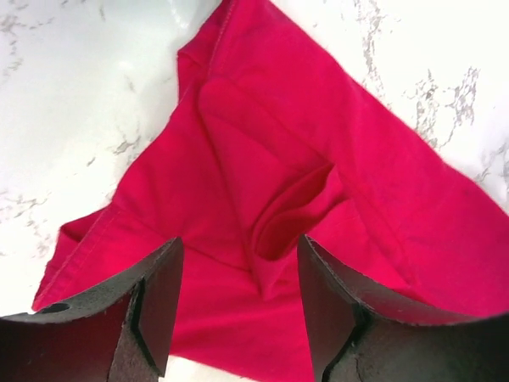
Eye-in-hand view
Q: need to line the fingers up with the magenta cloth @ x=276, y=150, which way, left or right?
A: Right
Q: Forward distance along the gripper's pointing direction, fingertips to the magenta cloth? Round it.
A: About 9 centimeters
